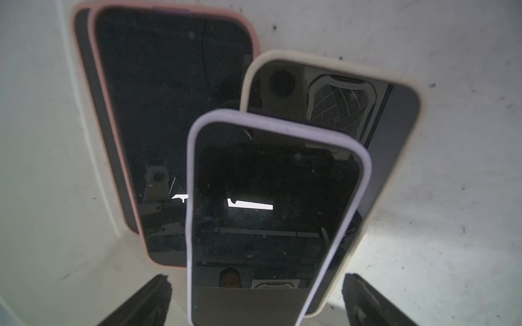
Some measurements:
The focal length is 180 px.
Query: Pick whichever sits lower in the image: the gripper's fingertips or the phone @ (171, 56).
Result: The gripper's fingertips are lower in the image.
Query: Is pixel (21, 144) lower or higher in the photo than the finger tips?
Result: In the photo, pixel (21, 144) appears higher than the finger tips.
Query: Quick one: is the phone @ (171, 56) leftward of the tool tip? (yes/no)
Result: Yes.
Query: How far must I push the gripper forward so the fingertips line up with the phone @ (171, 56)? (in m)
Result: Along the tool axis, the phone @ (171, 56) sits beyond the tool tip by 0.029 m.
